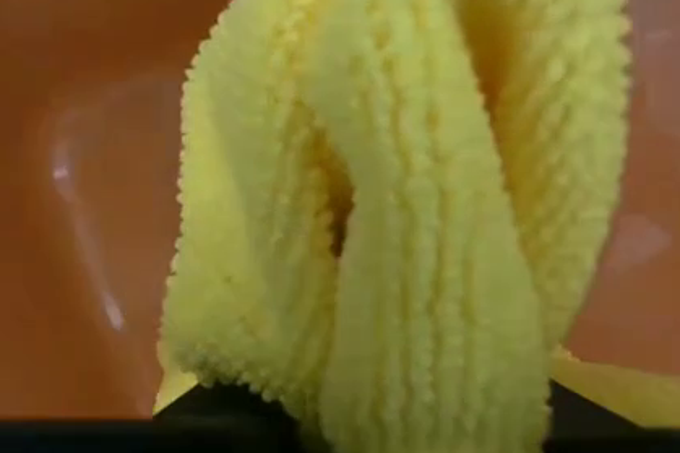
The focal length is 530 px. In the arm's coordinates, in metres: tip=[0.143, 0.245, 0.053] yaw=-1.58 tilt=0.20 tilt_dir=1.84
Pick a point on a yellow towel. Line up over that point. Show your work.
Yellow towel: pixel (406, 203)
Going straight down, the gripper lands at: (361, 309)
Offset right in the picture ≈ 0.007 m
Offset up in the picture ≈ 0.039 m
Picture right, in the arm's axes = (cos(yaw), sin(yaw)) = (cos(-1.58), sin(-1.58)) = (-0.009, -1.000)
Picture up, in the arm's axes = (-sin(yaw), cos(yaw)) = (1.000, -0.009)
Move = offset right × picture right + offset up × picture up = 0.007 × (-0.009, -1.000) + 0.039 × (1.000, -0.009) = (0.039, -0.007) m
New position = tip + move = (0.143, 0.245) + (0.039, -0.007) = (0.182, 0.238) m
Distance to move = √(0.039² + (-0.007)²) = 0.040 m
Lined up already (within 0.02 m)? 0.040 ≥ 0.02, so no
